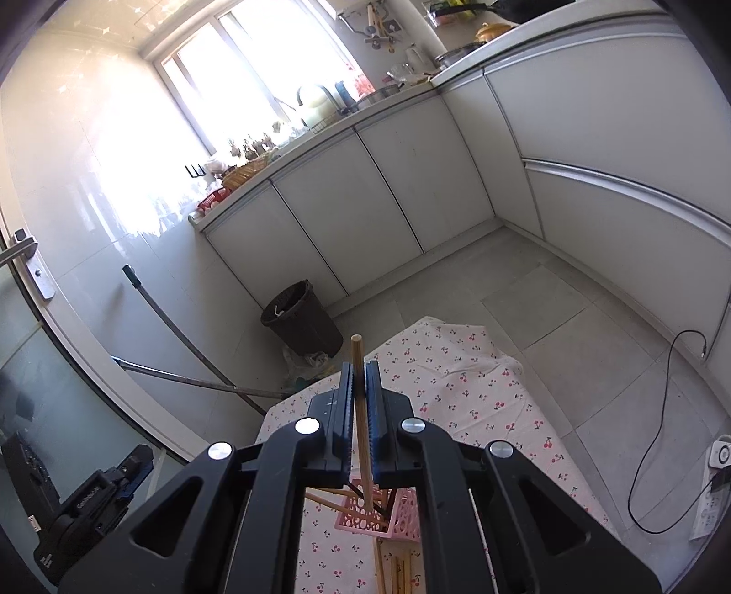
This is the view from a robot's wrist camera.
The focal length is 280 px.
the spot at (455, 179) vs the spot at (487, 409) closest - The spot at (487, 409).
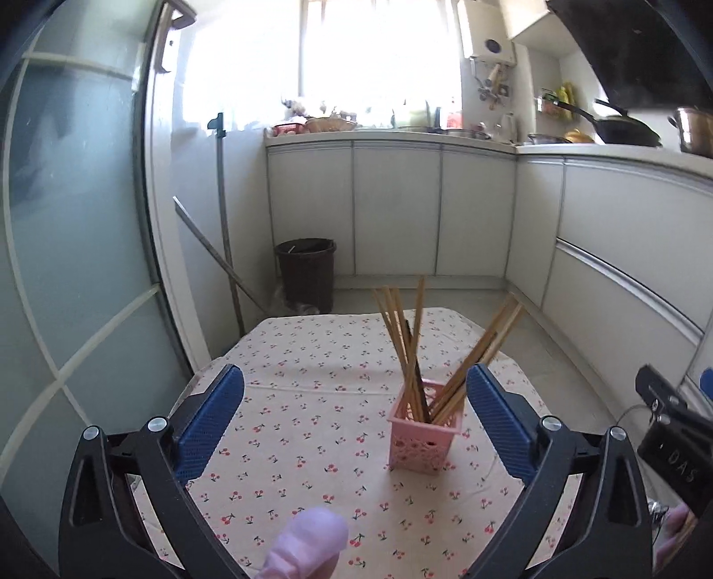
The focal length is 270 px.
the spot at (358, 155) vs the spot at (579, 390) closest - The spot at (579, 390).
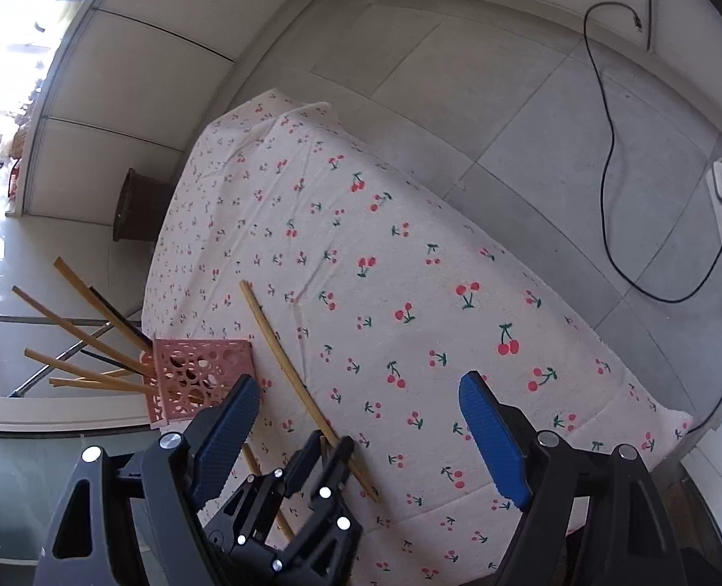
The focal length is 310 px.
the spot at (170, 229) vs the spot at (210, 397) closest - The spot at (210, 397).
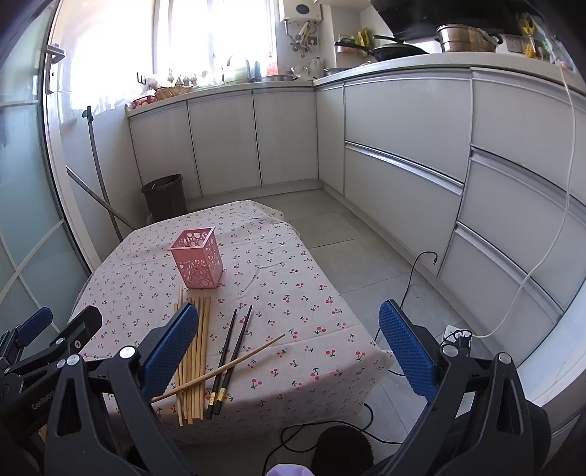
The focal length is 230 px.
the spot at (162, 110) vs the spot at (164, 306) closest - The spot at (164, 306).
